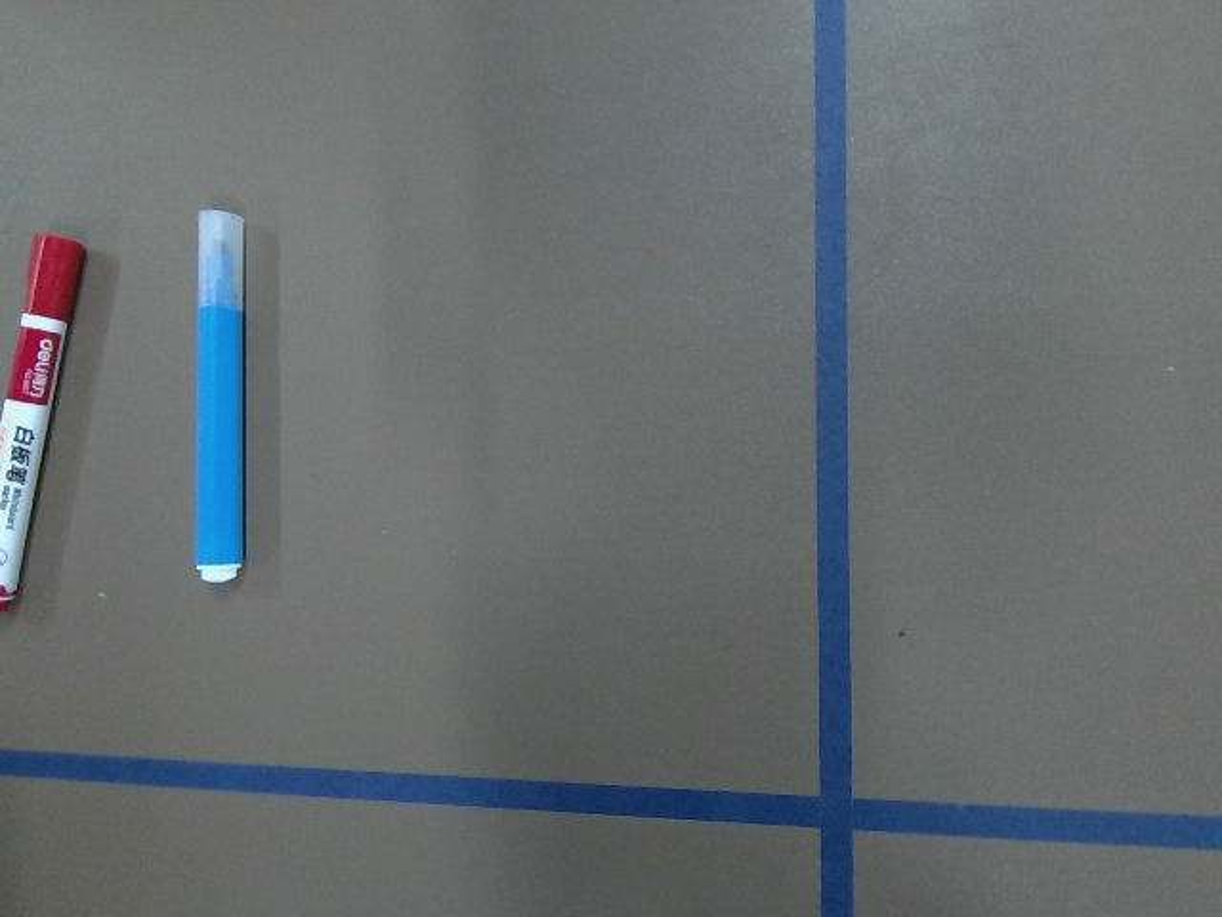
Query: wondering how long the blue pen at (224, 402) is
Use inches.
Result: 5.3
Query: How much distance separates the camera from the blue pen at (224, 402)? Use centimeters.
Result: 31.9
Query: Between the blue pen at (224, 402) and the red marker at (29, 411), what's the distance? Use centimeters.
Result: 8.1
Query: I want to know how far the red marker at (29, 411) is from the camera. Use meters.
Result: 0.332
